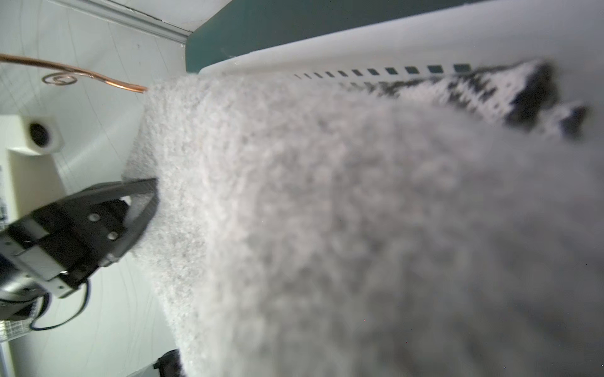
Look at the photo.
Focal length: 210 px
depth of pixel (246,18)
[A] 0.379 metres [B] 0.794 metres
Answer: A
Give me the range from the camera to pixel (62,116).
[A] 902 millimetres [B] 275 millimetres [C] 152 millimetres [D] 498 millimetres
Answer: D
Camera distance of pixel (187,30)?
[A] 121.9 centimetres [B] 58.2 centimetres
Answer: B
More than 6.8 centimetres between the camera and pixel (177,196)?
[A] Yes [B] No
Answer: A
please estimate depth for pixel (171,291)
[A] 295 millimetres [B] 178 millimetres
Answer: B
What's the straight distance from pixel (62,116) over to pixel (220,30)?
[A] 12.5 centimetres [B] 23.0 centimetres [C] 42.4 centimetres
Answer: C
